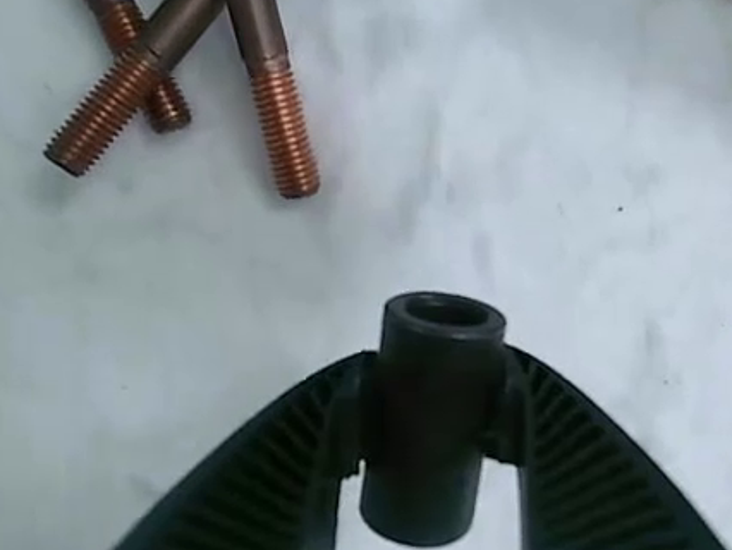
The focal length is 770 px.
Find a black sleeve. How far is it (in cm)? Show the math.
Location: (430, 451)
Edge pixels: (440, 546), (444, 295)
Size in pixels = √((444 - 440)² + (546 - 295)²) = 251 px
Real size ≈ 4.0 cm
Distance from the camera = focal length · real size / size in pixels = 770 · 4.0 / 251 = 12.3 cm
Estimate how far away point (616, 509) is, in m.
0.094
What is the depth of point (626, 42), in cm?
17.8
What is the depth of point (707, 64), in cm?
17.8
